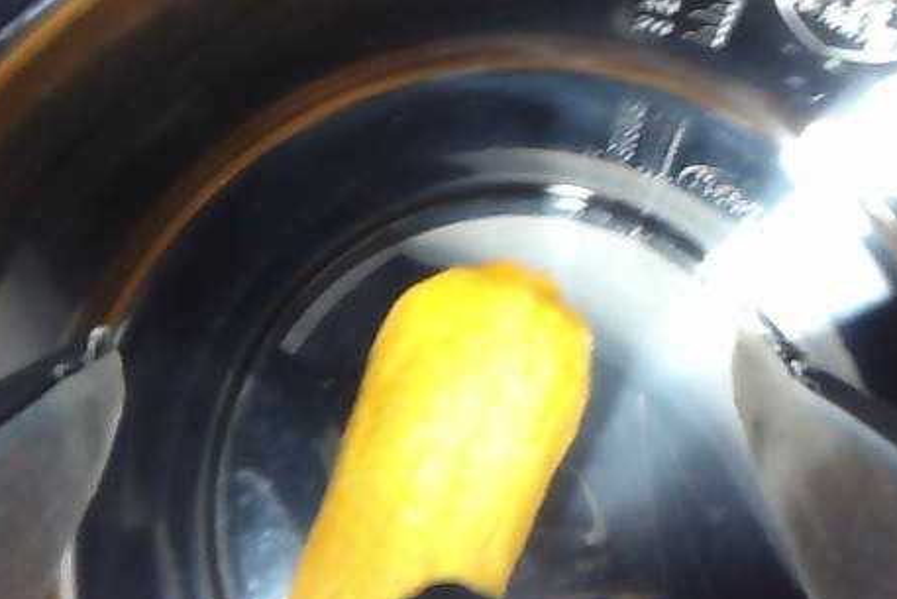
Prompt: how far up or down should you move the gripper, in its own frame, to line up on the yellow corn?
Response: 2.2 cm down

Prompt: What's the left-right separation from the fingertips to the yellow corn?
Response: 0.4 cm to the right

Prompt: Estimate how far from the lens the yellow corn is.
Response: Approximately 14.9 cm

